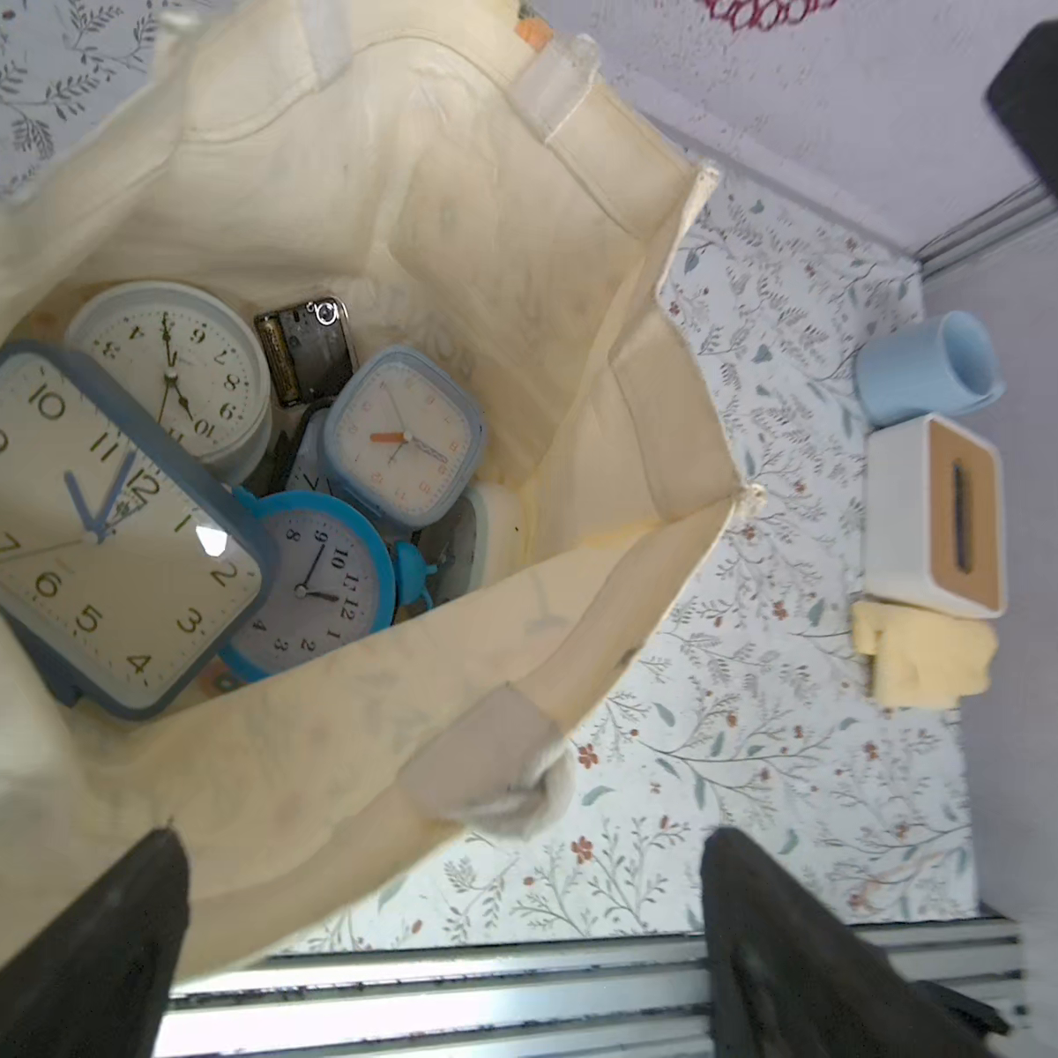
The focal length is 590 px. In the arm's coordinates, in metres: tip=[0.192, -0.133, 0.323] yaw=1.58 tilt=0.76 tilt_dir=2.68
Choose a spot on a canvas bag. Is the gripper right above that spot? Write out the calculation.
Canvas bag: at (361, 148)
Going straight down, the gripper lands at: (257, 700)
Error right in the image ~ 0.017 m
Error up in the image ~ 0.246 m
Image right, in the arm's axes = (cos(yaw), sin(yaw)) = (cos(1.58), sin(1.58)) = (-0.009, 1.000)
Image up, in the arm's axes = (-sin(yaw), cos(yaw)) = (-1.000, -0.009)
Move = error right * image right + error up * image up = 0.017 * (-0.009, 1.000) + 0.246 * (-1.000, -0.009) = (-0.246, 0.015) m
New position = tip + move = (0.192, -0.133) + (-0.246, 0.015) = (-0.054, -0.118) m
Distance to move = sqrt((-0.246)**2 + 0.015**2) = 0.246 m
Lined up (within 0.02 m)? 0.246 >= 0.02, so no
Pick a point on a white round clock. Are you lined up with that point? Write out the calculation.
White round clock: at (172, 343)
Going straight down, the gripper lands at: (257, 700)
Error right in the image ~ -0.059 m
Error up in the image ~ 0.174 m
Image right, in the arm's axes = (cos(yaw), sin(yaw)) = (cos(1.58), sin(1.58)) = (-0.009, 1.000)
Image up, in the arm's axes = (-sin(yaw), cos(yaw)) = (-1.000, -0.009)
Move = error right * image right + error up * image up = -0.059 * (-0.009, 1.000) + 0.174 * (-1.000, -0.009) = (-0.173, -0.061) m
New position = tip + move = (0.192, -0.133) + (-0.173, -0.061) = (0.019, -0.194) m
Distance to move = sqrt((-0.173)**2 + (-0.061)**2) = 0.183 m
Lined up (within 0.02 m)? 0.183 >= 0.02, so no
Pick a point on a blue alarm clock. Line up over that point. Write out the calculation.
Blue alarm clock: at (337, 592)
Going straight down, the gripper lands at: (257, 700)
Error right in the image ~ 0.031 m
Error up in the image ~ 0.059 m
Image right, in the arm's axes = (cos(yaw), sin(yaw)) = (cos(1.58), sin(1.58)) = (-0.009, 1.000)
Image up, in the arm's axes = (-sin(yaw), cos(yaw)) = (-1.000, -0.009)
Move = error right * image right + error up * image up = 0.031 * (-0.009, 1.000) + 0.059 * (-1.000, -0.009) = (-0.059, 0.030) m
New position = tip + move = (0.192, -0.133) + (-0.059, 0.030) = (0.133, -0.103) m
Distance to move = sqrt((-0.059)**2 + 0.030**2) = 0.066 m
Lined up before moving (within 0.02 m)? 0.066 >= 0.02, so no
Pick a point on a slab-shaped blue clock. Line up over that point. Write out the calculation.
Slab-shaped blue clock: at (119, 556)
Going straight down, the gripper lands at: (257, 700)
Error right in the image ~ -0.071 m
Error up in the image ~ 0.068 m
Image right, in the arm's axes = (cos(yaw), sin(yaw)) = (cos(1.58), sin(1.58)) = (-0.009, 1.000)
Image up, in the arm's axes = (-sin(yaw), cos(yaw)) = (-1.000, -0.009)
Move = error right * image right + error up * image up = -0.071 * (-0.009, 1.000) + 0.068 * (-1.000, -0.009) = (-0.067, -0.072) m
New position = tip + move = (0.192, -0.133) + (-0.067, -0.072) = (0.125, -0.205) m
Distance to move = sqrt((-0.067)**2 + (-0.072)**2) = 0.098 m
Lined up before moving (within 0.02 m)? 0.098 >= 0.02, so no
